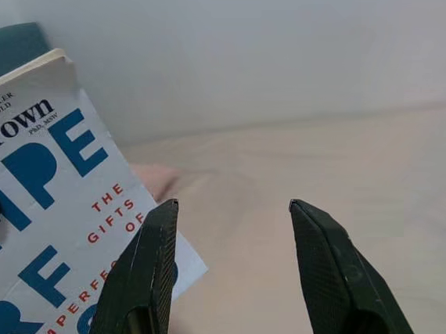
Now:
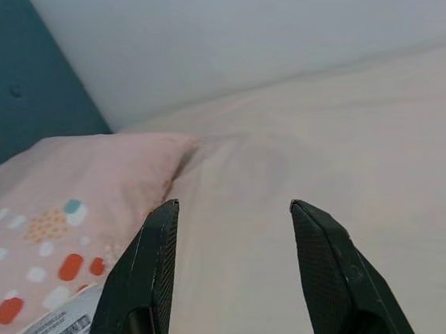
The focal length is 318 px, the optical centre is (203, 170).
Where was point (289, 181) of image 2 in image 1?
[247, 215]
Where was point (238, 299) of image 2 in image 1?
[201, 300]
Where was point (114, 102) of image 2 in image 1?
[107, 125]
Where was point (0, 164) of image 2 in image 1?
hidden
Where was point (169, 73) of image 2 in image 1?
[159, 108]
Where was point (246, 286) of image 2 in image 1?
[207, 291]
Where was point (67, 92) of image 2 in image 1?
hidden
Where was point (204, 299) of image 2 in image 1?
[177, 299]
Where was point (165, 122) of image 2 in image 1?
[151, 148]
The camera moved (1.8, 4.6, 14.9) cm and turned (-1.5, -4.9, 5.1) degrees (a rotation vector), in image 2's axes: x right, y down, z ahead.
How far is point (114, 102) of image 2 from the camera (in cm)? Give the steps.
Match in image 1: (107, 125)
Lens distortion: small
Without the rotation = (107, 125) rotated by (1.5, 4.9, -5.1) degrees = (132, 125)
Parallax in y = 125 - 102 = 23 px
Pixels from centre = 125 - 170 = -45 px
Depth = (focal length × move down - pixels from centre × move ahead) / parallax = (318 × 4.6 - (-45) × 14.9) / 23 = (1462.8 - (-670.5)) / 23 = 2133.3 / 23 = 92.8 cm
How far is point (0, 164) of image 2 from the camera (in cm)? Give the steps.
Match in image 1: hidden, so can't triangulate
Depth by eye ≈ 64.4 cm
